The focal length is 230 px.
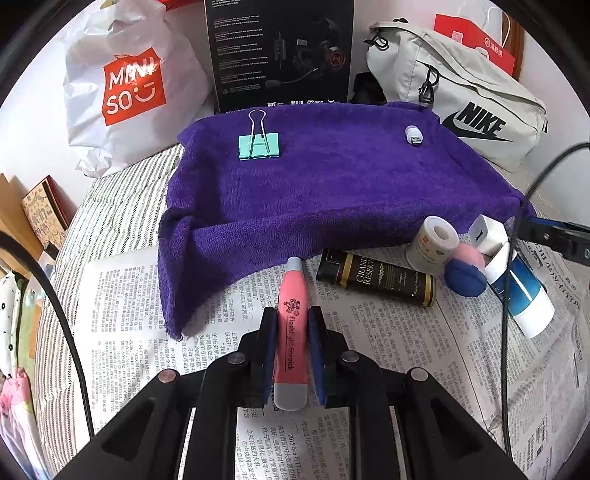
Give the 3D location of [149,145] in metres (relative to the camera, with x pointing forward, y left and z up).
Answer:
(0.237, 0.193, 0.151)

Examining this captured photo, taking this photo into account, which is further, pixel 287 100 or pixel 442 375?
pixel 287 100

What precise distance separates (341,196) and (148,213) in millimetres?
180

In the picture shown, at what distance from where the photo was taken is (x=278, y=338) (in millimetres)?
107

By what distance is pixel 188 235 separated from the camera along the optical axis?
0.111 metres

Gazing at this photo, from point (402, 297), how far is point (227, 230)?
109 millimetres

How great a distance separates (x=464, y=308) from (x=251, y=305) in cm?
14.6

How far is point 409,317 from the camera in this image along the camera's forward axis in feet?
0.403

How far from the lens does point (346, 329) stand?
0.121m

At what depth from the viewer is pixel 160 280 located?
0.107 meters

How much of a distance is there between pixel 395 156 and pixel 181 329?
10.30 inches

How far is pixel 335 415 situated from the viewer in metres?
0.093

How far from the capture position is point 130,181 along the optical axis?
0.225 m

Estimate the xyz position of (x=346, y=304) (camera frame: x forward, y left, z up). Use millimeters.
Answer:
(131, -33, -28)

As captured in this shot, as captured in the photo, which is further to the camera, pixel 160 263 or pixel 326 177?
pixel 326 177

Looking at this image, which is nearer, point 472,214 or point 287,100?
point 472,214

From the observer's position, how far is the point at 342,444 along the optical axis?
0.270 ft
